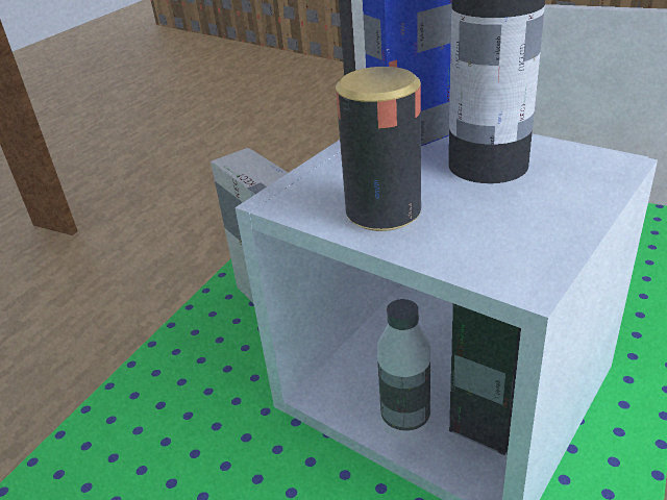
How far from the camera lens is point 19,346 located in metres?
2.16

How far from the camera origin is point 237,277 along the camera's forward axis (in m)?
0.93

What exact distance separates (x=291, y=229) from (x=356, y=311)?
10.66 inches

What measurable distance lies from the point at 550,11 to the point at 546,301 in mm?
791

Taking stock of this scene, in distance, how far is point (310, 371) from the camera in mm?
759

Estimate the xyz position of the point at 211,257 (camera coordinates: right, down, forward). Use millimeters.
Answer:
(-475, 30, 2504)

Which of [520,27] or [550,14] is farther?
[550,14]

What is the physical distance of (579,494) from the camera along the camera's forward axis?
0.63 m

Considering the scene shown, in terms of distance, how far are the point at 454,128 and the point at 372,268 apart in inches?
6.43

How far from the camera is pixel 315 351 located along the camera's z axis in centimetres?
75.6

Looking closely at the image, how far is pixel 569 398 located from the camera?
1.961 ft

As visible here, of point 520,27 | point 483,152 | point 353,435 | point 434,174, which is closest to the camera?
point 520,27

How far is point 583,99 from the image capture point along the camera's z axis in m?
1.13

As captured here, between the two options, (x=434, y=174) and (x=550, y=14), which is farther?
(x=550, y=14)

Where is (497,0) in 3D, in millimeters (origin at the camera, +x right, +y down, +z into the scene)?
(129, -196, 506)

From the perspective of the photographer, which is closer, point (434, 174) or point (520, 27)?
point (520, 27)

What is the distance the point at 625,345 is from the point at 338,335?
1.150 ft

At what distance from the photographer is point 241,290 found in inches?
36.79

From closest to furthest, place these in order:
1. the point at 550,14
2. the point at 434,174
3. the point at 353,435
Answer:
the point at 434,174 → the point at 353,435 → the point at 550,14

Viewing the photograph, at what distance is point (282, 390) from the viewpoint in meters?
0.72

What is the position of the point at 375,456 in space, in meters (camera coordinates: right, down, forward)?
(0.044, 0.215, 0.671)

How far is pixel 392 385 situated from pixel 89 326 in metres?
1.82

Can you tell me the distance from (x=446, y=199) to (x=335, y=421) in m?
0.28
